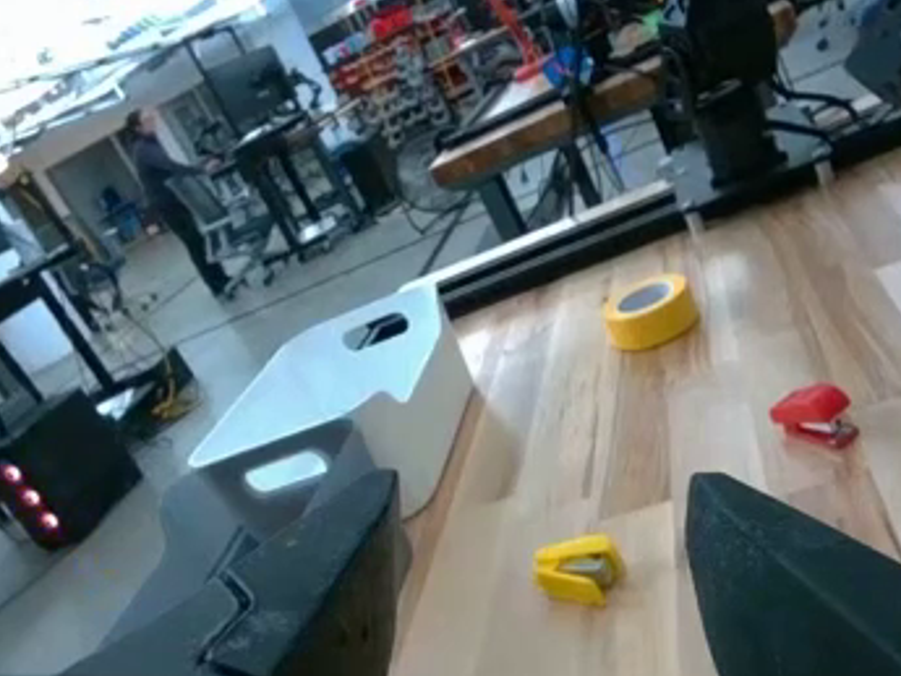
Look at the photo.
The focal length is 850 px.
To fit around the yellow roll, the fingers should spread 5.9 centimeters.
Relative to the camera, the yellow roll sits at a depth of 56.6 centimeters.
